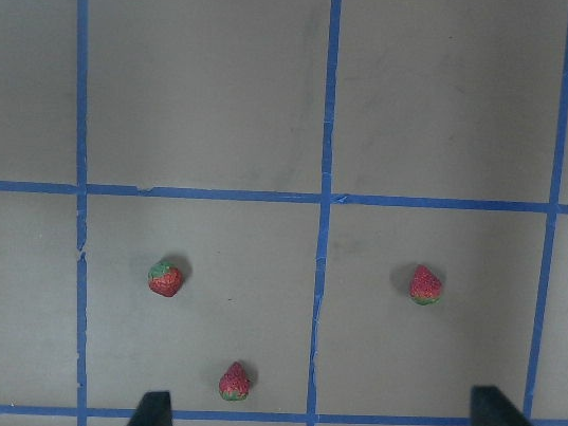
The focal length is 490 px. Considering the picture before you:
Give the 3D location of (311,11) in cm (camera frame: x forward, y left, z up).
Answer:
(47.8, -2.6, 19.5)

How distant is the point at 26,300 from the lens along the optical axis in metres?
0.498

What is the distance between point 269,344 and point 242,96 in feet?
0.836

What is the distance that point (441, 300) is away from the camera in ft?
1.690

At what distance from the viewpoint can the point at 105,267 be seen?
1.633ft

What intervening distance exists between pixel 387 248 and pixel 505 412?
38.4 centimetres

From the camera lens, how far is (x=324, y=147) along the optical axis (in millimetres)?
493

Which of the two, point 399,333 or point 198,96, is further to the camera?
point 399,333

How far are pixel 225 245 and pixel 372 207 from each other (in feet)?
0.508

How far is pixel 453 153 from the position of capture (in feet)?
1.636

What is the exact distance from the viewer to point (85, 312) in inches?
19.74

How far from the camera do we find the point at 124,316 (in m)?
0.504

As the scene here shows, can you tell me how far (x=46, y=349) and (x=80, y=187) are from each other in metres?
0.174

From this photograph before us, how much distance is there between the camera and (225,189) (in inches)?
19.45

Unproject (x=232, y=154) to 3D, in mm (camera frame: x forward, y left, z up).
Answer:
(490, 52, 58)

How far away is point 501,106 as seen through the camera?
1.626ft

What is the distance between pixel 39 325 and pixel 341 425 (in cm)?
33.4

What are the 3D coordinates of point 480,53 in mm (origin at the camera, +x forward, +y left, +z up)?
(489, -194, 158)
